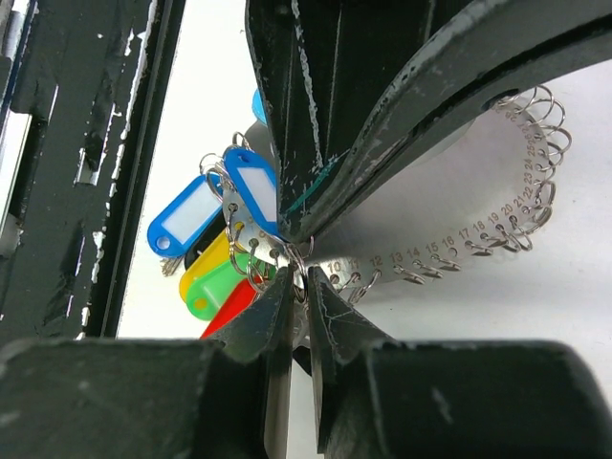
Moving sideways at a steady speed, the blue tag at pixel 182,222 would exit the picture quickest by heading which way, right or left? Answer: left
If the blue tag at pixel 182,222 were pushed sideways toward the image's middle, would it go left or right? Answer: right
